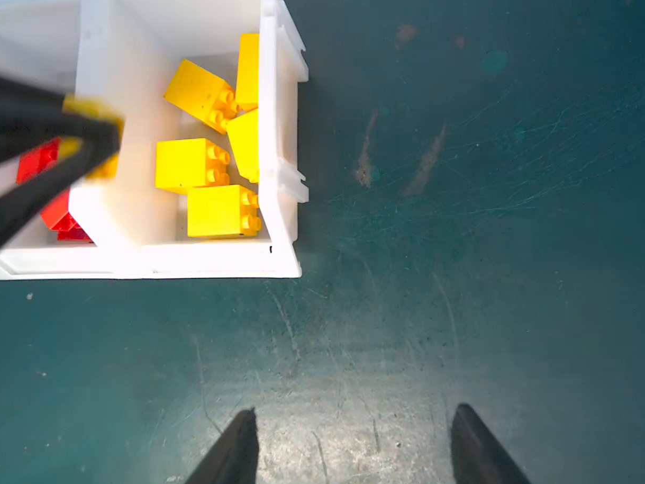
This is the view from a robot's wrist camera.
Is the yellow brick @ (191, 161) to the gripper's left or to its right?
left
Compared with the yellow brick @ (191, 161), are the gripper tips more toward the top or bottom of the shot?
bottom
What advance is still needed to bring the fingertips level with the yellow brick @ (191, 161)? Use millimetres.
188
